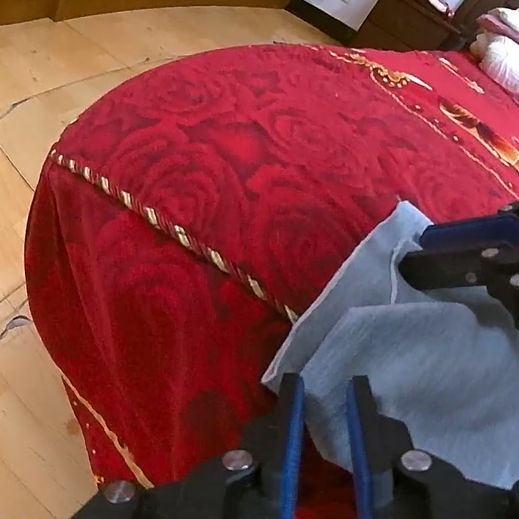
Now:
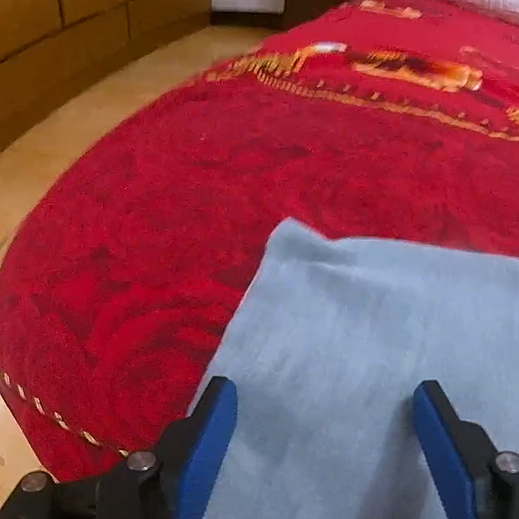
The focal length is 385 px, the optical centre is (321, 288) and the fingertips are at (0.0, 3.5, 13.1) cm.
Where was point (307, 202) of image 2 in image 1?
[417, 184]
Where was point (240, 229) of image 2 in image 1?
[370, 175]
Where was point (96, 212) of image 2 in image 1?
[250, 98]
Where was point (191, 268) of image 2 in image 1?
[336, 181]
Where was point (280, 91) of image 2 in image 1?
[388, 95]
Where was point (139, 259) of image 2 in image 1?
[293, 150]
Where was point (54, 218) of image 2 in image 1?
[204, 81]
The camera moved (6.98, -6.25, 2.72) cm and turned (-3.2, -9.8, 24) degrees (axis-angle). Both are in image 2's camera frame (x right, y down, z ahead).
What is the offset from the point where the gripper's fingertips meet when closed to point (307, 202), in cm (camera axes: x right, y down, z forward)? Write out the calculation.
Match in image 1: (417, 184)
Lens distortion: small
With the camera's turn undone = (417, 184) rotated by (3.2, 9.8, -24) degrees = (431, 109)
Parallax in x = 431 - 307 = 124 px
Pixels from centre = 431 - 321 = 110 px
Depth = (focal length · move right - pixels from centre · move ahead) / parallax = (385 · 6.98 - 110 · 2.72) / 124 = (2687.3 - 299.2) / 124 = 2388.1 / 124 = 19.3 cm
Right of the camera = (x - centre x) · depth / focal length = (307 - 321) · 19.3 / 385 = -0.7 cm
Down from the camera = (y - centre y) · depth / focal length = (202 - 288) · 19.3 / 385 = -4.3 cm
Offset = (right, down, depth) - fingertips = (-0.7, -4.3, 19.3) - (0.0, 3.5, 13.1) = (-0.7, -7.8, 6.2) cm
If I closed now, would that point be between the fingertips? no
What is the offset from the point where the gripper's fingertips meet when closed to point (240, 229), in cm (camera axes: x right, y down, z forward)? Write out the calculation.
Match in image 1: (370, 175)
Lens distortion: small
With the camera's turn undone = (370, 175) rotated by (3.2, 9.8, -24) degrees = (381, 124)
Parallax in x = 381 - 240 = 141 px
Pixels from centre = 381 - 321 = 60 px
Depth = (focal length · move right - pixels from centre · move ahead) / parallax = (385 · 6.98 - 60 · 2.72) / 141 = (2687.3 - 163.2) / 141 = 2524.1 / 141 = 17.9 cm
Right of the camera = (x - centre x) · depth / focal length = (240 - 321) · 17.9 / 385 = -3.8 cm
Down from the camera = (y - centre y) · depth / focal length = (229 - 288) · 17.9 / 385 = -2.7 cm
Offset = (right, down, depth) - fingertips = (-3.8, -2.7, 17.9) - (0.0, 3.5, 13.1) = (-3.8, -6.2, 4.8) cm
If I closed now, would that point be between the fingertips? no
